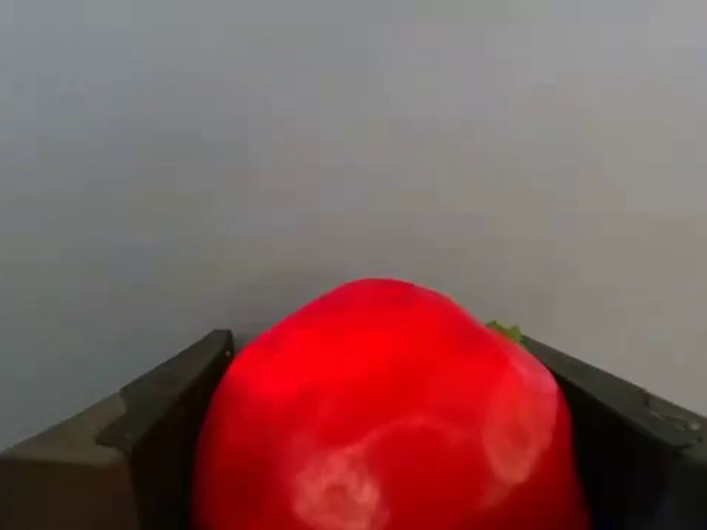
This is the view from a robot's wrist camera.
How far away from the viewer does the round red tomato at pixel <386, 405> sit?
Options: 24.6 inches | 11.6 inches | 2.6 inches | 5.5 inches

2.6 inches

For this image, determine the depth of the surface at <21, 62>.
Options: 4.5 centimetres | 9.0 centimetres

9.0 centimetres

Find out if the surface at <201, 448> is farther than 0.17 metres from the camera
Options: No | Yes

No

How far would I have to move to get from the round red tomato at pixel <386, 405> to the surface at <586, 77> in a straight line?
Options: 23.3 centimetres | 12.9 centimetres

12.9 centimetres

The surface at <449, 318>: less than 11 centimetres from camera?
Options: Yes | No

Yes

